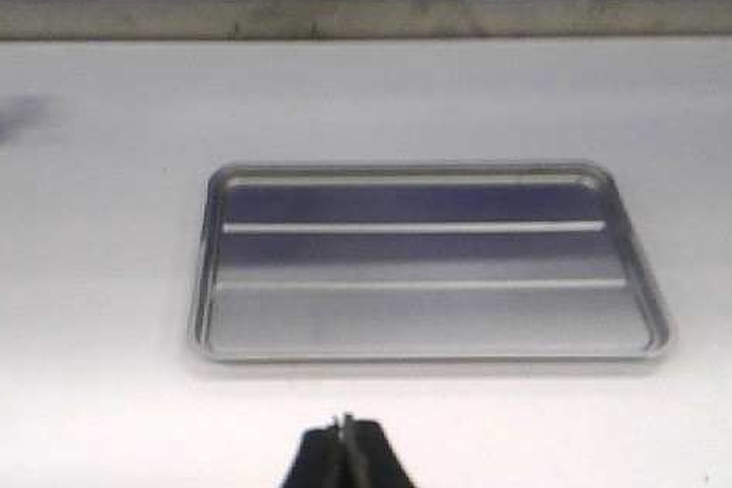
1. how long is the grey tray located at x=331, y=261
Use centimetres. No need to be exact. Just the number.
24
2. How far does the camera sit from the grey tray located at x=331, y=261? Use centimetres. No need to be exact. Just the number.
41
